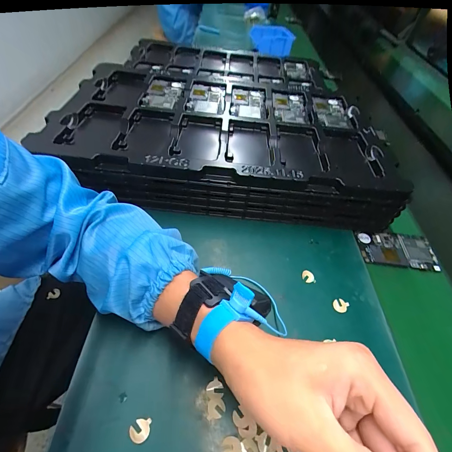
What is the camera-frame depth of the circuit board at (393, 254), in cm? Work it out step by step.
Edge pixels: (358, 245), (435, 255)
True size across the view ≈ 12.7 cm
Size in pixels = √((435 − 358)² + (255 − 245)²) = 78 px
Focal length ≈ 260 px
Distance from the camera = focal length × true size / size in pixels = 260 × 12.7 / 78 = 42.3 cm
